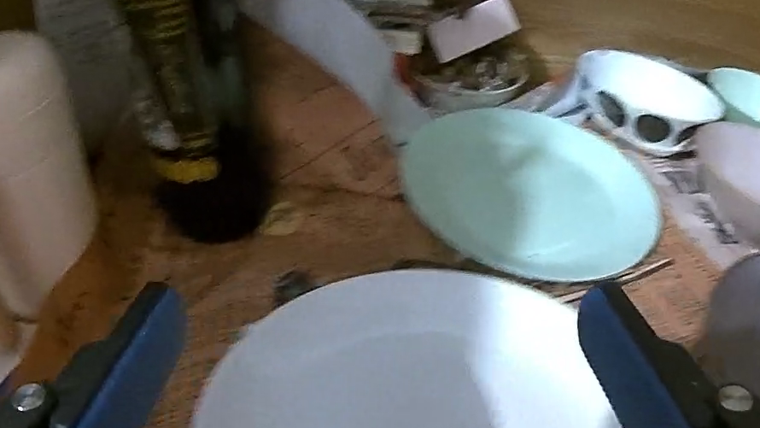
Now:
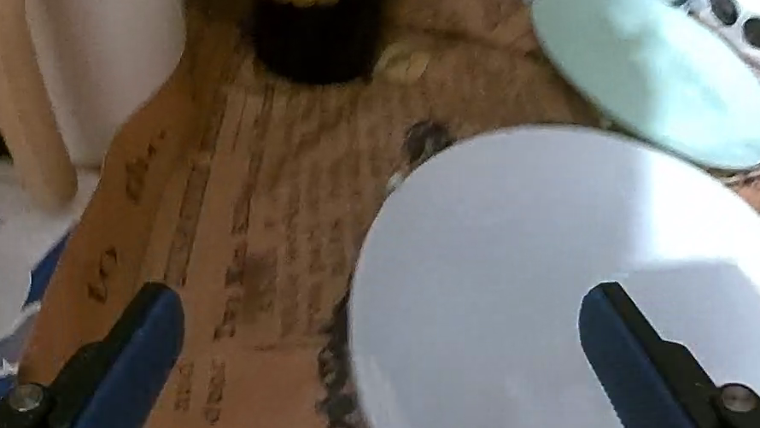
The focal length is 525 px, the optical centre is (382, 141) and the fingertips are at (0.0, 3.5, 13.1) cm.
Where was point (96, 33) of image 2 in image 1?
[20, 227]
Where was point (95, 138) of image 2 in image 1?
[31, 301]
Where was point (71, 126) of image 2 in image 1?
[13, 293]
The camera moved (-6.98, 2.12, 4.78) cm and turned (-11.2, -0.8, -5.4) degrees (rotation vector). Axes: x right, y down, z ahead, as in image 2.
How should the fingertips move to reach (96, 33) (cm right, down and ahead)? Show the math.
In image 1: (20, 227)
Lens distortion: too large to triangulate
Depth ≈ 16.0 cm
Right of the camera ≈ -9.9 cm
Down from the camera ≈ -3.7 cm
Offset = (right, down, depth) - fingertips = (-9.9, -3.7, 16.0) - (0.0, 3.5, 13.1) = (-9.9, -7.2, 2.9) cm
Between the fingers? no
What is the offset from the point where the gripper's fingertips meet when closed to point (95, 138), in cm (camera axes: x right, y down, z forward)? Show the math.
In image 1: (31, 301)
Lens distortion: too large to triangulate
Depth ≈ 18.5 cm
Right of the camera ≈ -11.3 cm
Down from the camera ≈ -0.1 cm
Offset = (right, down, depth) - fingertips = (-11.3, -0.1, 18.5) - (0.0, 3.5, 13.1) = (-11.3, -3.6, 5.4) cm
Between the fingers? no
